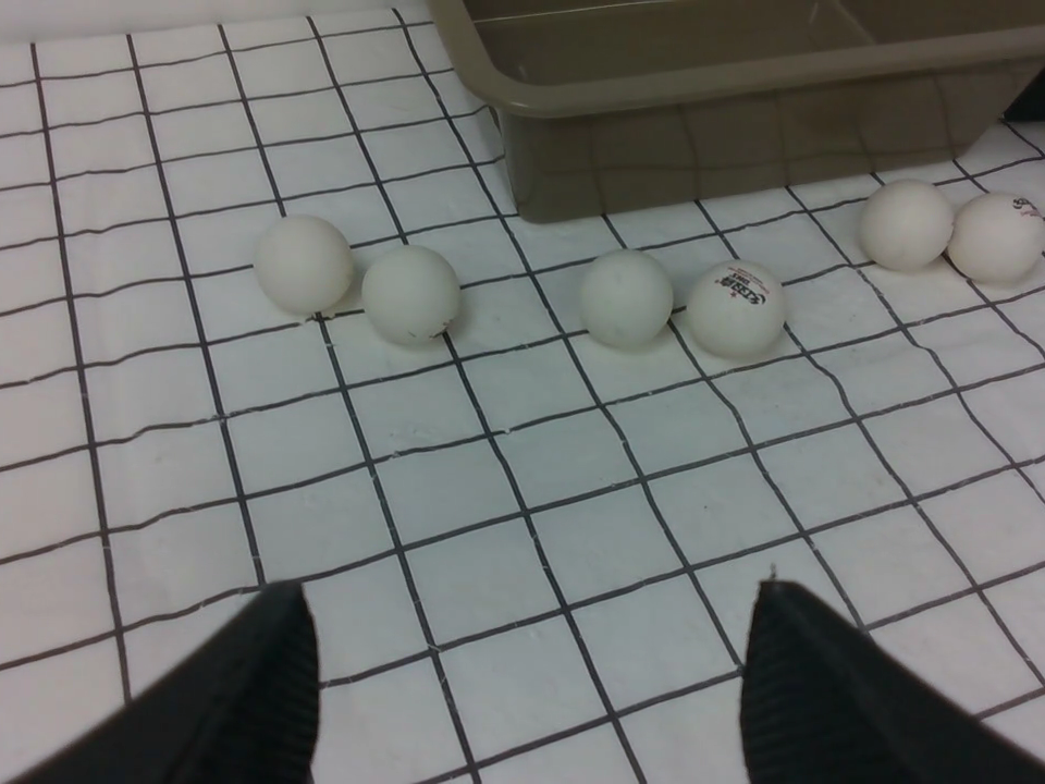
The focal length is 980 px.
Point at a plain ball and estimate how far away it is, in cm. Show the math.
Position in the image: (907, 213)
Endpoints: (884, 267), (926, 183)
Apparent size = √((926 - 884)² + (267 - 183)²) = 94 px
Physical size ≈ 4.1 cm
Distance from the camera = focal length · physical size / apparent size = 980 · 4.1 / 94 = 42.7 cm
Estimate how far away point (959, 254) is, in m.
0.459
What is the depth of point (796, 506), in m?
0.380
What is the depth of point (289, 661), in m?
0.103
